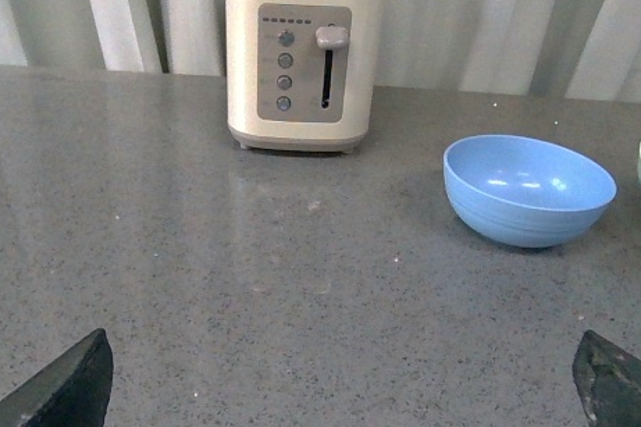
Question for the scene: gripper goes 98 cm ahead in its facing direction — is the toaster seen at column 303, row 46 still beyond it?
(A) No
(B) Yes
(A)
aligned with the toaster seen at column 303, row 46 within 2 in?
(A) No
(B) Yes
(B)
